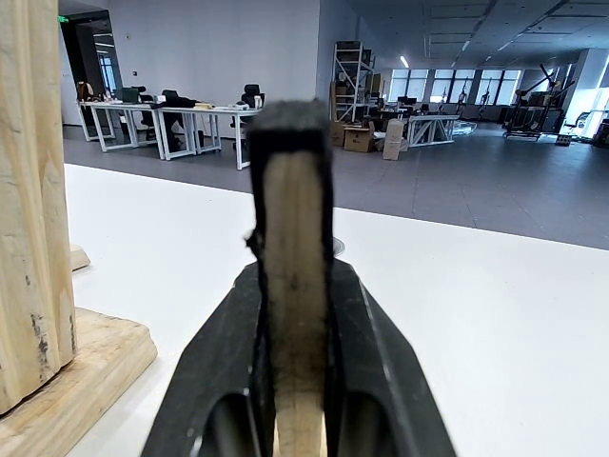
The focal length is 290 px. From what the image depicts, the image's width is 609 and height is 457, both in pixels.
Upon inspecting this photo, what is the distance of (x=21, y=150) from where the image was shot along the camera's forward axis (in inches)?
3.44

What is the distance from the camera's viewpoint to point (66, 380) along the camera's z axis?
12.0cm

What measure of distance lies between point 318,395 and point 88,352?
124 millimetres

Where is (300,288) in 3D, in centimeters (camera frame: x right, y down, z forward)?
(0.0, 0.8, 5.9)

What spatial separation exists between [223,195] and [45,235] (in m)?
0.276

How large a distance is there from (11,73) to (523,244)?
0.348 m

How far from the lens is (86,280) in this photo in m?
0.222

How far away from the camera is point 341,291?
0.070 meters

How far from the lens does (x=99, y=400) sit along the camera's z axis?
0.412 ft

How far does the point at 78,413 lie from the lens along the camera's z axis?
0.116 metres

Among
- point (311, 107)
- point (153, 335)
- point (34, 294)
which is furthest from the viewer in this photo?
point (153, 335)

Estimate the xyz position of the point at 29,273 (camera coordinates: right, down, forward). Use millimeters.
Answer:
(-92, 9, 98)

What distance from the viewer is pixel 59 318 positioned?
11.4 cm

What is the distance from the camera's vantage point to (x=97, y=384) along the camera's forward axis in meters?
0.125

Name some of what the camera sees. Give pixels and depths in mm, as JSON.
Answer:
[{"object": "black-tipped crossbar", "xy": [295, 191], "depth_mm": 53}, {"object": "upright leg", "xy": [32, 191], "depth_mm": 93}]

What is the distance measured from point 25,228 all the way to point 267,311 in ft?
0.297

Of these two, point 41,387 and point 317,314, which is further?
point 41,387

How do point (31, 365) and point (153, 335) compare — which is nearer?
point (31, 365)
